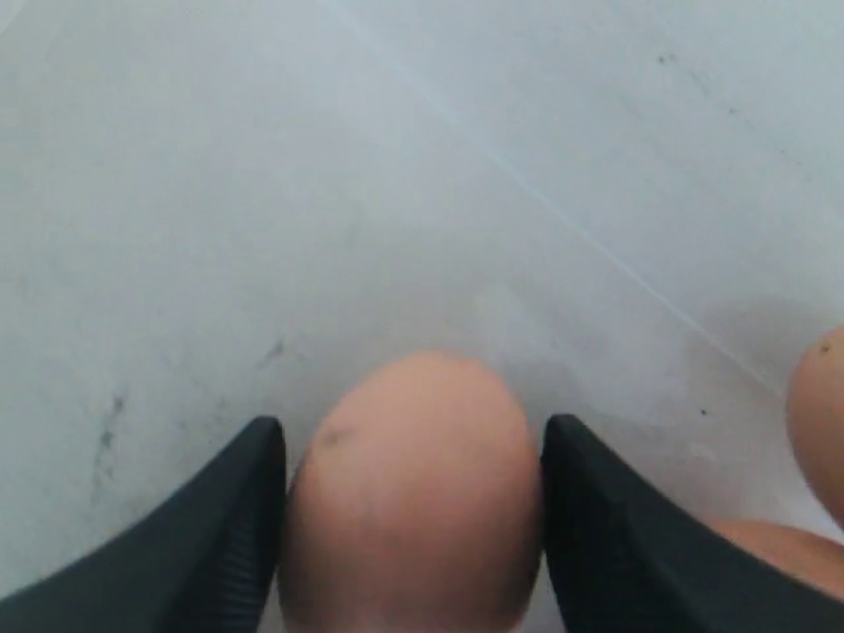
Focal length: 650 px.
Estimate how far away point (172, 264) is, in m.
0.138
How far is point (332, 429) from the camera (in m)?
0.108
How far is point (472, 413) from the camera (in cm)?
10.7
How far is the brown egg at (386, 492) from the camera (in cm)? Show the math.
Physical size ≈ 4.1 cm
Edges: (290, 492), (540, 492)
Size in the image = 540 − 290 = 250 px
Distance = focal length × physical size / size in the image = 650 × 4.1 / 250 = 10.7 cm
